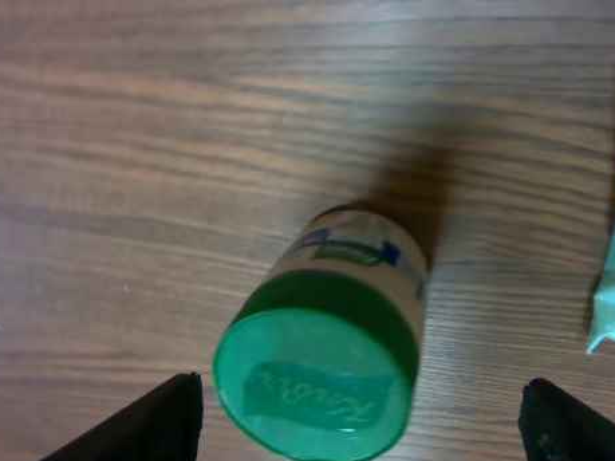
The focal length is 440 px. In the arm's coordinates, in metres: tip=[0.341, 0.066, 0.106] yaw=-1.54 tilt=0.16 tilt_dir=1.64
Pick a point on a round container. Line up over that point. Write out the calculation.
Round container: at (316, 359)
Where the gripper would land: (397, 253)
Offset right in the image ≈ -0.020 m
Offset up in the image ≈ -0.016 m
Image right, in the arm's axes = (cos(yaw), sin(yaw)) = (cos(-1.54), sin(-1.54)) = (0.031, -1.000)
Image up, in the arm's axes = (-sin(yaw), cos(yaw)) = (1.000, 0.031)
Move = offset right · image right + offset up · image up = -0.020 · (0.031, -1.000) + (-0.016) · (1.000, 0.031) = (-0.017, 0.020) m
New position = tip + move = (0.341, 0.066) + (-0.017, 0.020) = (0.324, 0.086) m
Length of the move = √((-0.017)² + 0.020²) = 0.026 m
Lined up to begin with (within 0.02 m)? 0.026 ≥ 0.02, so no
